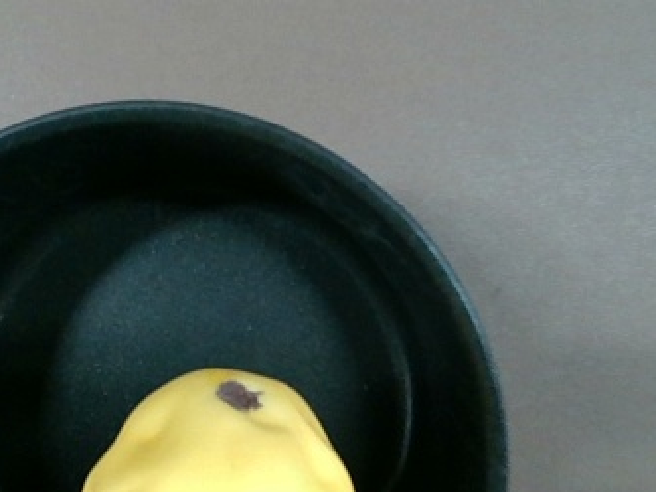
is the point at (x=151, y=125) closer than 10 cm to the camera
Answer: no
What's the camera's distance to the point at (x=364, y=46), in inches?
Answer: 10.7 in
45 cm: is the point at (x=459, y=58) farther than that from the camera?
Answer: no
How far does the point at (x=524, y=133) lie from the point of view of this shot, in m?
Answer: 0.271 m
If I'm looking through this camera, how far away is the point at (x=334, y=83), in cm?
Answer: 27.0 cm
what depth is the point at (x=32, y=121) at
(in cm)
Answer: 17.9 cm
